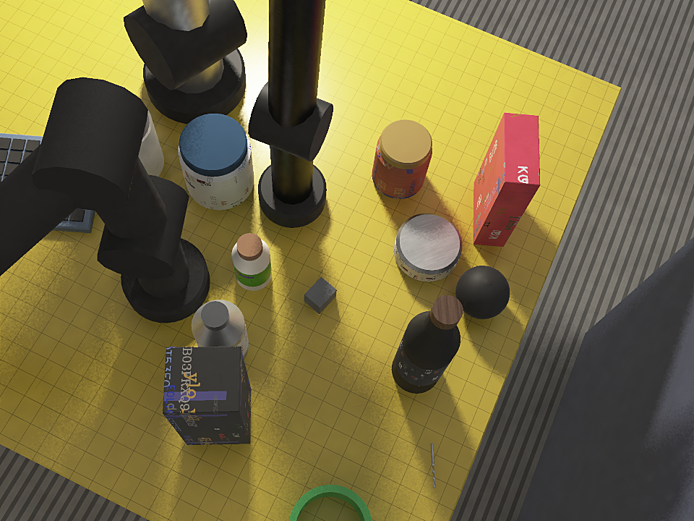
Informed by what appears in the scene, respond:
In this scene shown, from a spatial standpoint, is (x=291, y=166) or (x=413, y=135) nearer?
(x=291, y=166)

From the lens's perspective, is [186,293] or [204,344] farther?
[186,293]

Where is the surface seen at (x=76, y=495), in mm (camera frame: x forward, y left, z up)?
(1761, 591, -512)

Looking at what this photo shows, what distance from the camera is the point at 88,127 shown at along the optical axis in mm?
666

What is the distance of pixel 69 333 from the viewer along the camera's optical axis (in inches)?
38.85

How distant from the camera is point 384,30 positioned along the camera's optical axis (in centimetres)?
118.4

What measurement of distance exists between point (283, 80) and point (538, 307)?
1.337m

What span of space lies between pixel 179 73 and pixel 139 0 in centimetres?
26.0

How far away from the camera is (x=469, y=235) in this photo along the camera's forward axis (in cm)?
106.7

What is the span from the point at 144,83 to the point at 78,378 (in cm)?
40.3

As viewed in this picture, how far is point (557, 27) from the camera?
7.582 ft

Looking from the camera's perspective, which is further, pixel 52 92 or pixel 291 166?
pixel 52 92

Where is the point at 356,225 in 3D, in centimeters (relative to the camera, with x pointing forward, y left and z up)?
(106.3, -1.3, 4.6)

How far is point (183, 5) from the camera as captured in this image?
3.085 ft

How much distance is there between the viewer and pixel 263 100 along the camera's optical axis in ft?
2.835

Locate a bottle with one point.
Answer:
(428, 346)

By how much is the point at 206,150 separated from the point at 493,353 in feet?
1.422

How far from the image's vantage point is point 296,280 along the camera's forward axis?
1029mm
